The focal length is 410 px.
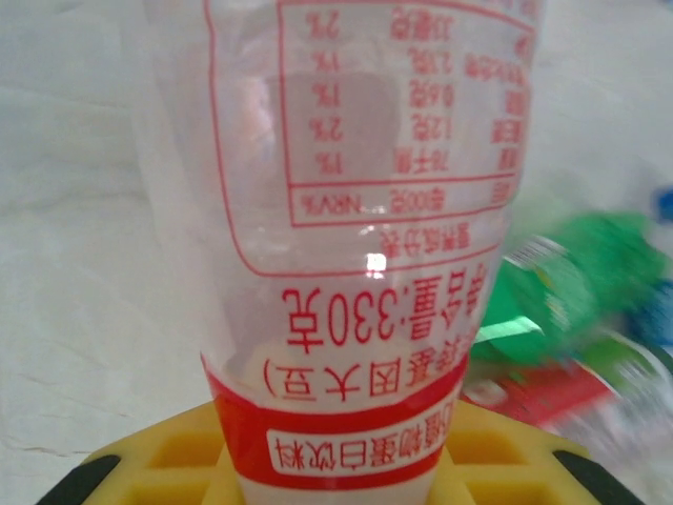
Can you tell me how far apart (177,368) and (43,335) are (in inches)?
2.31

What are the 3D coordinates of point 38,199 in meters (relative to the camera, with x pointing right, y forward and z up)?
(-0.134, 0.187, 0.025)

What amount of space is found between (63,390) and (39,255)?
61 mm

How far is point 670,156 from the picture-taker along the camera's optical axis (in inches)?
13.18

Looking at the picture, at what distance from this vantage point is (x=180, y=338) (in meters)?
0.20

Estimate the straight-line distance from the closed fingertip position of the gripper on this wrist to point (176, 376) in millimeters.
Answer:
127

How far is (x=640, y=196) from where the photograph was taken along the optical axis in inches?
12.44

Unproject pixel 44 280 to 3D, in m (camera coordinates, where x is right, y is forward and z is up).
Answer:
(-0.128, 0.183, -0.012)

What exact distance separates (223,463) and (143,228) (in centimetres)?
16.3

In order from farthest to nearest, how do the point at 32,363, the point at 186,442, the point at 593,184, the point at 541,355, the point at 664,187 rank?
the point at 664,187 > the point at 593,184 > the point at 541,355 > the point at 32,363 > the point at 186,442

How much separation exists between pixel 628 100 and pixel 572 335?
0.786 feet

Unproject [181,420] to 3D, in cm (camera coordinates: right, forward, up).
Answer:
(-2.7, 7.4, -3.0)

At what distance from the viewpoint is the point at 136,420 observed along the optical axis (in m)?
0.19

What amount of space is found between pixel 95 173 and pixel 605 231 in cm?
26.8

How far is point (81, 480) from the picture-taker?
57 millimetres

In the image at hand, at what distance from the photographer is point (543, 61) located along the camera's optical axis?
30.4 centimetres

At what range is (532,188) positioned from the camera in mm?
281

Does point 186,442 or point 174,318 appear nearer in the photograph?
point 186,442

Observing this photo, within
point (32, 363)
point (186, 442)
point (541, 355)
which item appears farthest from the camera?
point (541, 355)

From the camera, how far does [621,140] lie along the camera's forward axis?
0.32 metres

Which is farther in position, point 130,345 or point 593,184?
point 593,184

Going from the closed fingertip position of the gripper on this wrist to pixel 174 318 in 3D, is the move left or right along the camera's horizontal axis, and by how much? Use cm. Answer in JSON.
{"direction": "left", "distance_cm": 7.6}

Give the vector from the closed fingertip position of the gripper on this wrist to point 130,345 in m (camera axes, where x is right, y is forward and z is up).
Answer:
(-0.093, 0.097, -0.007)

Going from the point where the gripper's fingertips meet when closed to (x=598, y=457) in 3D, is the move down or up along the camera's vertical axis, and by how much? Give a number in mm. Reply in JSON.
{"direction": "down", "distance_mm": 57}

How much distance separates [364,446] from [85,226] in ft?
0.65

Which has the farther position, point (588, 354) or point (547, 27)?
point (547, 27)

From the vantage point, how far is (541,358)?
0.21 m
